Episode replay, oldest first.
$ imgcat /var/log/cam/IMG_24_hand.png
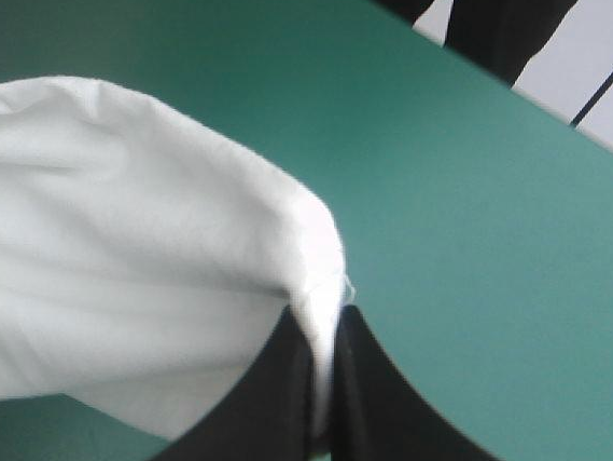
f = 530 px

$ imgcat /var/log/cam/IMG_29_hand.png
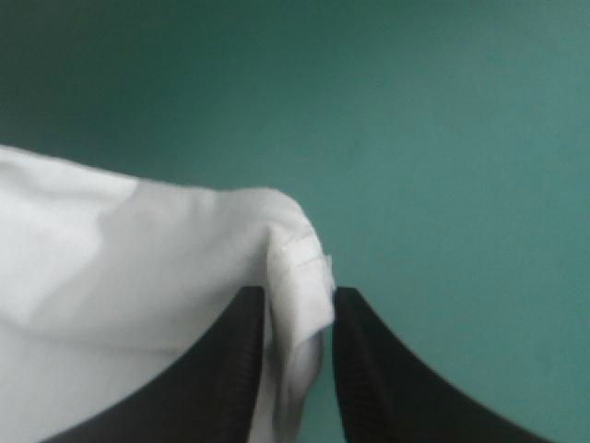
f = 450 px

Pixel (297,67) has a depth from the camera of 7.9in.
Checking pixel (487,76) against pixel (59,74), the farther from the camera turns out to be pixel (487,76).
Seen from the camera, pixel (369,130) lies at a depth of 7.9in.
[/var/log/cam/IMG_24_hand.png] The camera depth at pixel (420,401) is 3.2in.
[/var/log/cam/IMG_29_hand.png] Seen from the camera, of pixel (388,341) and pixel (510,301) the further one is pixel (510,301).
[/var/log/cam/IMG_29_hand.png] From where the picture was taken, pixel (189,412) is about 2.6in away.
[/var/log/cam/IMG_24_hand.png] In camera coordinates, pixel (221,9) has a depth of 19.7in.
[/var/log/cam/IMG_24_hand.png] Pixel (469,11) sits 29.4in from the camera.
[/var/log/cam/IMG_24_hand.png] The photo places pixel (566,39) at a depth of 63.1in.
